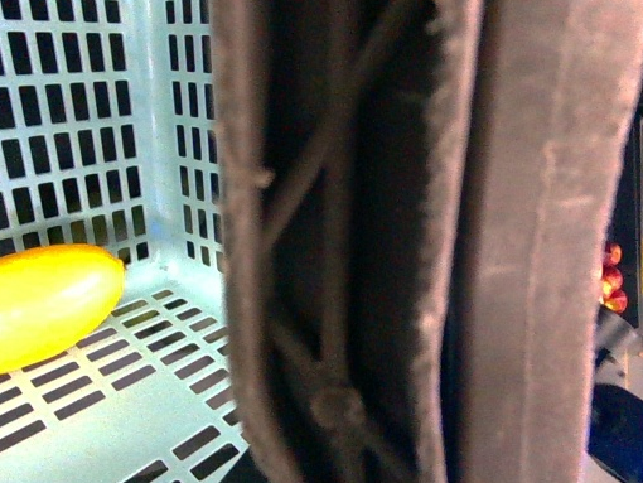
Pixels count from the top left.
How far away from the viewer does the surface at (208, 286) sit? 34.0 centimetres.
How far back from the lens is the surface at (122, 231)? 33.4 centimetres.
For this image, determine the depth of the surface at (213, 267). 33.5 centimetres.
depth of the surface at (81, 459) 23.5 centimetres.
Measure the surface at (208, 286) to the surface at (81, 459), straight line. 13.2 centimetres.
